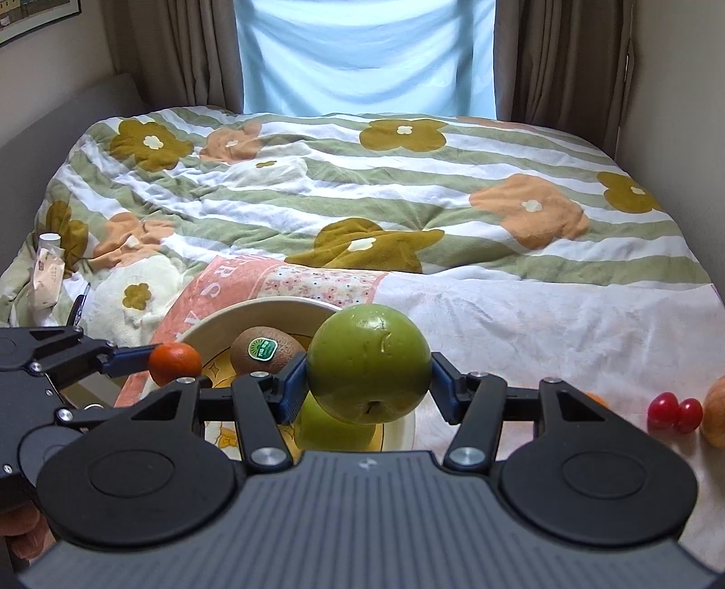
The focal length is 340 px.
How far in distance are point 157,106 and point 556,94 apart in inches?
68.13

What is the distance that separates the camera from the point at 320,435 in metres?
0.173

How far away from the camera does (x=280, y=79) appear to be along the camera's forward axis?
1.284 metres

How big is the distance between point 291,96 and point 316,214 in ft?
3.078

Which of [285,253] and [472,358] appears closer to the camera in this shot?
[472,358]

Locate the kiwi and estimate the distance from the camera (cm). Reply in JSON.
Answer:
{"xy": [265, 351], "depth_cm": 22.0}

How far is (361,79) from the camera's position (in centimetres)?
125.4

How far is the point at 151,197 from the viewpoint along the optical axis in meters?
0.819

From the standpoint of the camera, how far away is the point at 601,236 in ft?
2.021

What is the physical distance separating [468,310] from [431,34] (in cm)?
131.1

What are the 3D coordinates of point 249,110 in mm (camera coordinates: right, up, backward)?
(-556, 810, -1402)

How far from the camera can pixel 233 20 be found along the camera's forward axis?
1.018m

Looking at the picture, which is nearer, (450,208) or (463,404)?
(463,404)

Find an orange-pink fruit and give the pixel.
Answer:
(716, 415)

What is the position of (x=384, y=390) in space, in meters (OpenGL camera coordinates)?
(0.006, -0.039, -0.114)

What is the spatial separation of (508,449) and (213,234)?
723 millimetres

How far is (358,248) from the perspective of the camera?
0.609 meters

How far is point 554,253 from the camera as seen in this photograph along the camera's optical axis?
60.6 cm

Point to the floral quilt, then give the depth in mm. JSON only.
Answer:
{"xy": [363, 190], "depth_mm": 776}

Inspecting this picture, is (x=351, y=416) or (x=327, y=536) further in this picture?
(x=351, y=416)
